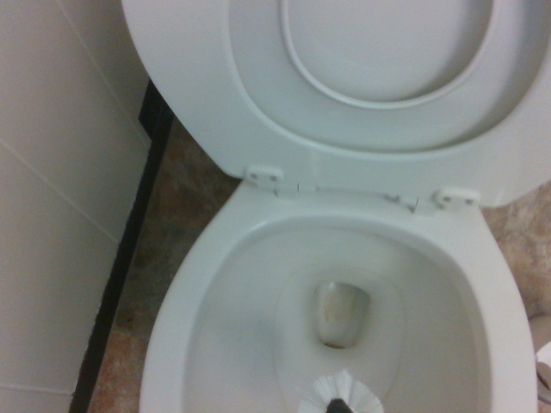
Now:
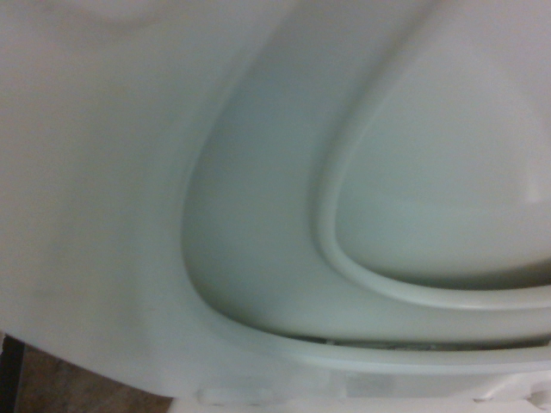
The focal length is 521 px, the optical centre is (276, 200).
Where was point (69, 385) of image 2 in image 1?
[165, 249]
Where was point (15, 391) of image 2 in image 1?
[130, 241]
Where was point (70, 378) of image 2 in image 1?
[166, 244]
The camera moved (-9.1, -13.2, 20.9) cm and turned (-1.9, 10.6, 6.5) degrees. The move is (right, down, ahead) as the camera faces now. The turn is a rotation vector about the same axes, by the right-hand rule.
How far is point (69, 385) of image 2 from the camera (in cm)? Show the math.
Match in image 1: (165, 249)
Lens distortion: small
Without the rotation = (165, 249) rotated by (1.9, -10.6, -6.5) degrees = (65, 253)
Shift in y = 253 - 385 = -132 px
Pixels from centre = 253 - 200 = 53 px
Depth = (focal length * move down - pixels from centre * move ahead) / shift = (521 * (-13.2) - 53 * 20.9) / (-132) = (-6877.2 - 1107.7) / (-132) = -7984.9 / (-132) = 60.5 cm
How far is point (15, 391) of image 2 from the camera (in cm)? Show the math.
Match in image 1: (130, 241)
Lens distortion: small
Without the rotation = (130, 241) rotated by (1.9, -10.6, -6.5) degrees = (25, 249)
Shift in y = 249 - 391 = -142 px
Pixels from centre = 249 - 200 = 49 px
Depth = (focal length * move down - pixels from centre * move ahead) / shift = (521 * (-13.2) - 49 * 20.9) / (-142) = (-6877.2 - 1024.1) / (-142) = -7901.3 / (-142) = 55.6 cm
